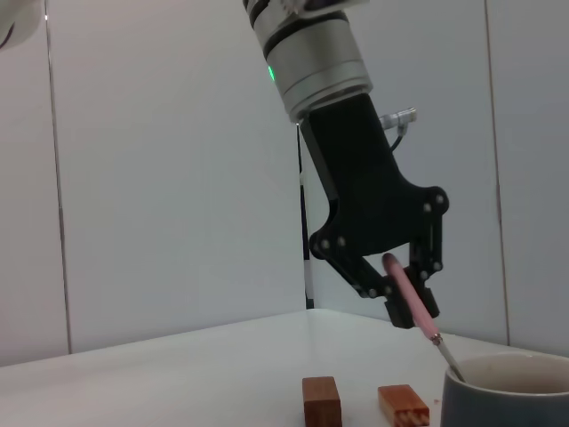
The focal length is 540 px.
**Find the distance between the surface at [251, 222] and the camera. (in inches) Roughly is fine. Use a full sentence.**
The distance from the camera to the surface at [251, 222] is 37 in.

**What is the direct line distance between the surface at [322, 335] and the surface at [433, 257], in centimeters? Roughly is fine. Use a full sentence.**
The surface at [322, 335] and the surface at [433, 257] are 47 cm apart.

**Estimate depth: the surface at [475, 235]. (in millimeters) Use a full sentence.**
The range from the camera to the surface at [475, 235] is 701 mm.

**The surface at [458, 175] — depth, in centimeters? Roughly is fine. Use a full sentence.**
The depth of the surface at [458, 175] is 72 cm.

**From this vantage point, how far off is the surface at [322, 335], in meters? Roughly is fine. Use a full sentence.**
The distance between the lens and the surface at [322, 335] is 0.79 m.

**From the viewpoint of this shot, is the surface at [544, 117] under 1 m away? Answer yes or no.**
Yes.

